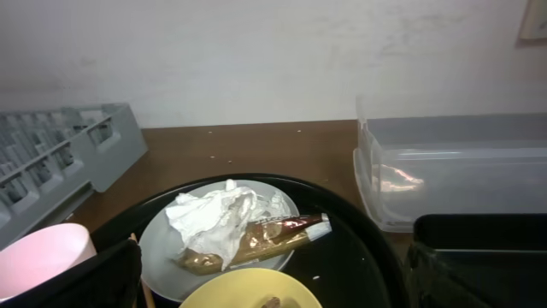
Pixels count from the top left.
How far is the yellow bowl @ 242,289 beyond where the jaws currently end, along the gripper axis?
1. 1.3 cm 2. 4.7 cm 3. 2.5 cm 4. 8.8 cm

4. 8.8 cm

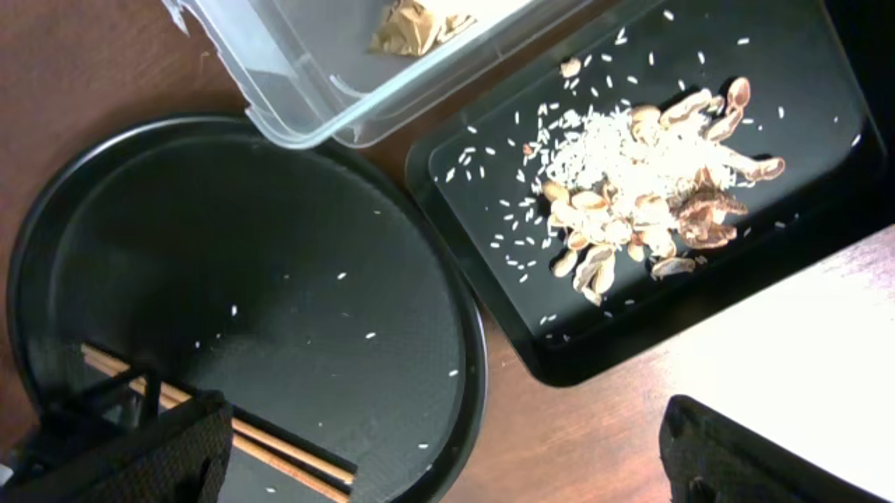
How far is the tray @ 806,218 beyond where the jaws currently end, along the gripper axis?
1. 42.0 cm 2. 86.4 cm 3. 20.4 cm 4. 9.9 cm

3. 20.4 cm

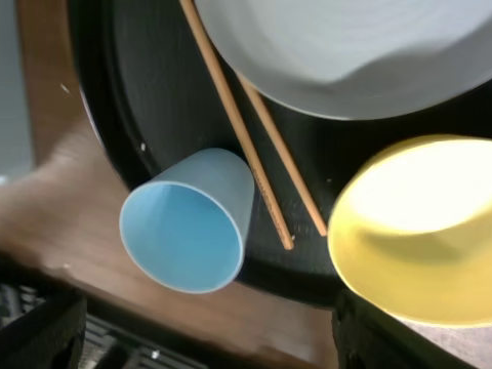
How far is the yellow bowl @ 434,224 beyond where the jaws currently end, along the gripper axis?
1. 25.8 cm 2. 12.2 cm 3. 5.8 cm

2. 12.2 cm

